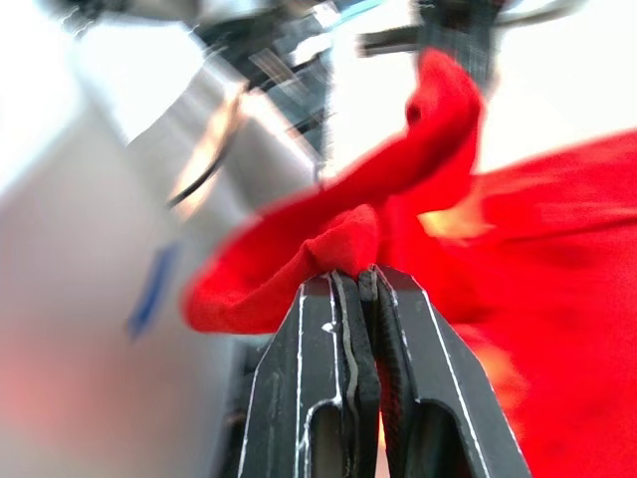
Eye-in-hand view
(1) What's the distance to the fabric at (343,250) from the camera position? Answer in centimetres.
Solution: Maybe 9.3 cm.
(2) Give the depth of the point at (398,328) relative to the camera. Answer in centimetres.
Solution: About 6.8 cm from the camera.
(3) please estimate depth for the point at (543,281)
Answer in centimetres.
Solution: It's 17.6 cm away.
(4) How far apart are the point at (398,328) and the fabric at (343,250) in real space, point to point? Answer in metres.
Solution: Estimated: 0.029 m.
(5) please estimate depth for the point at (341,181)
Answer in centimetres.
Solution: It's 12.3 cm away.
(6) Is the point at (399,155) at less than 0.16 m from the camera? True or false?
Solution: true
